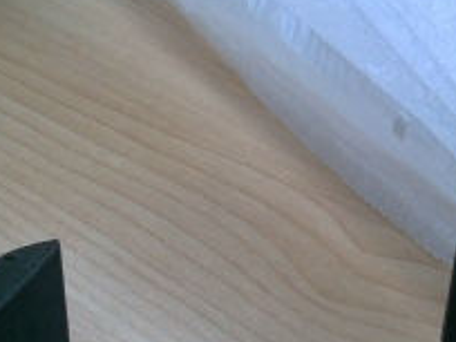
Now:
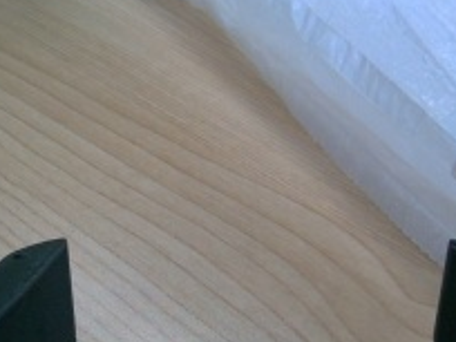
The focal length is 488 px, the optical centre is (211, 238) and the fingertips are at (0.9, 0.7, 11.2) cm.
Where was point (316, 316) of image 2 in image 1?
[275, 269]
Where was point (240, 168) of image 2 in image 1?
[203, 142]
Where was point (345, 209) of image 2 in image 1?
[302, 174]
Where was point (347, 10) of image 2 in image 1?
out of view
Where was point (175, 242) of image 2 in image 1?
[143, 210]
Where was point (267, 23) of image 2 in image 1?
[223, 6]
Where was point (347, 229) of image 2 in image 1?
[305, 192]
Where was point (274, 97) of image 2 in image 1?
[232, 74]
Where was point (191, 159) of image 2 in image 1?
[157, 136]
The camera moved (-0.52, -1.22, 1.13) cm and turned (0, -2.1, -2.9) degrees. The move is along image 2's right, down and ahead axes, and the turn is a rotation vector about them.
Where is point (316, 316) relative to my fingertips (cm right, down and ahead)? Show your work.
In image 1: (275, 269)
Lens distortion: small
Corrected for the turn = (275, 269) rotated by (0, 2.1, 2.9) degrees = (292, 273)
Parallax in y = 273 - 316 = -43 px
Pixels from centre = 273 - 238 = 35 px
Depth = (focal length · move down - pixels from centre · move ahead) / parallax = (488 · (-1.22) - 35 · 1.13) / (-43) = (-595.36 - 39.55) / (-43) = -634.91 / (-43) = 14.8 cm
Right of the camera = (x - centre x) · depth / focal length = (316 - 211) · 14.8 / 488 = 3.2 cm
Down from the camera = (y - centre y) · depth / focal length = (316 - 238) · 14.8 / 488 = 2.4 cm
From the fingertips = (right, down, depth) - fingertips = (3.2, 2.4, 14.8) - (0.9, 0.7, 11.2) = (2.3, 1.7, 3.6) cm
If I closed now, would that point be between the fingertips? no
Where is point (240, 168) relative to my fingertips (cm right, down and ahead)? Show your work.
In image 1: (203, 142)
Lens distortion: small
Corrected for the turn = (203, 142) rotated by (0, 2.1, 2.9) degrees = (226, 142)
Parallax in y = 142 - 168 = -26 px
Pixels from centre = 142 - 238 = -96 px
Depth = (focal length · move down - pixels from centre · move ahead) / parallax = (488 · (-1.22) - (-96) · 1.13) / (-26) = (-595.36 - (-108.48)) / (-26) = -486.88 / (-26) = 18.7 cm
Right of the camera = (x - centre x) · depth / focal length = (240 - 211) · 18.7 / 488 = 1.1 cm
Down from the camera = (y - centre y) · depth / focal length = (168 - 238) · 18.7 / 488 = -2.7 cm
From the fingertips = (right, down, depth) - fingertips = (1.1, -2.7, 18.7) - (0.9, 0.7, 11.2) = (0.2, -3.4, 7.5) cm
If I closed now, would that point be between the fingertips? no
